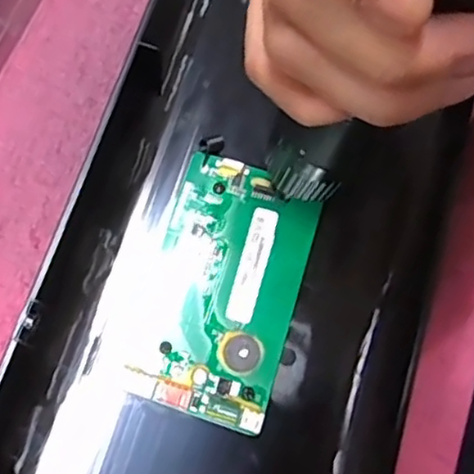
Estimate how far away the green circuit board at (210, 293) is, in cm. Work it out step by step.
Endpoints: (251, 166), (183, 413)
Actual span ~ 10.6 cm
Span in pixels = sqrt((251 - 183)**2 + (413 - 166)**2) = 256 px
Focal length ~ 650 px
Depth = focal length * actual span / span in pixels = 650 * 10.6 / 256 = 26.9 cm
